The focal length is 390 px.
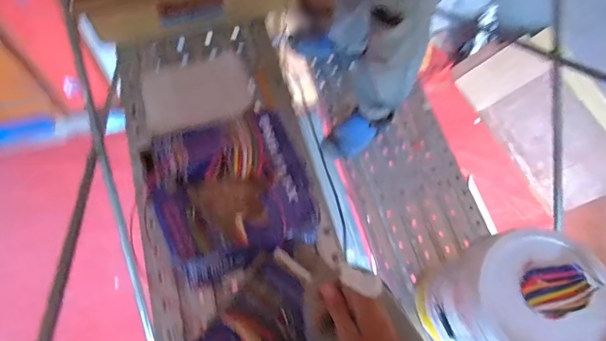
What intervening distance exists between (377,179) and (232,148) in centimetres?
66.8

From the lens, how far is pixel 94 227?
852 millimetres

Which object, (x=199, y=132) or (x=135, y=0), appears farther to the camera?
(x=135, y=0)

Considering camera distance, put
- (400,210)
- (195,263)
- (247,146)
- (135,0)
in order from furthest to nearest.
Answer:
(400,210) > (135,0) > (247,146) > (195,263)

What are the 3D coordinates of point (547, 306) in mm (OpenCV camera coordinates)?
(487, 273, 831)

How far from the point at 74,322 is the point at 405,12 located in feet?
3.11

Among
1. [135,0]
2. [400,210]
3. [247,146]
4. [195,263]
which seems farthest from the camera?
[400,210]

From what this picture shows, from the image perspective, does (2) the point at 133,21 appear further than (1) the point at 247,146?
Yes

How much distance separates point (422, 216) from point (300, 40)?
77.0 cm

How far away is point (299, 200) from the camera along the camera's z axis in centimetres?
75.1

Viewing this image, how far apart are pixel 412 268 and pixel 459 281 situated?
0.31 m

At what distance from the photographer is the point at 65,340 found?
0.72 meters

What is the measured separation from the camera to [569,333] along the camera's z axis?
2.676 feet

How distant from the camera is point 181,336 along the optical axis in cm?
69.6

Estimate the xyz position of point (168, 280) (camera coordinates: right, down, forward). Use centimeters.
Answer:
(-25.5, 20.8, 71.9)

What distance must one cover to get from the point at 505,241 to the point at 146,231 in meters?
0.73

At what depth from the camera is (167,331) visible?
27.40 inches

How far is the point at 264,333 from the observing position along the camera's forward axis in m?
0.64

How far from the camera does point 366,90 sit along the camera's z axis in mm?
1174

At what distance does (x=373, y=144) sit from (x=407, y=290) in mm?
476

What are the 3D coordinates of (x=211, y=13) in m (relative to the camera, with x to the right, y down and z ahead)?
(-0.228, -0.390, 0.933)

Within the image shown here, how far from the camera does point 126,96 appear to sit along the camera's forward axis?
0.83 m

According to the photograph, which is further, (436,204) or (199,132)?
(436,204)
